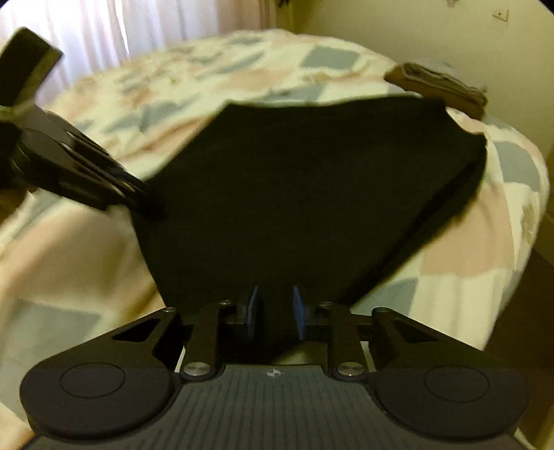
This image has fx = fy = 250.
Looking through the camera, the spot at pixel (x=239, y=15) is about 143.8cm away.
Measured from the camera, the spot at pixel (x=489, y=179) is 27.2cm away.
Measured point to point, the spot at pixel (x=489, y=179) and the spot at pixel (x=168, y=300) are 41.7cm apart.
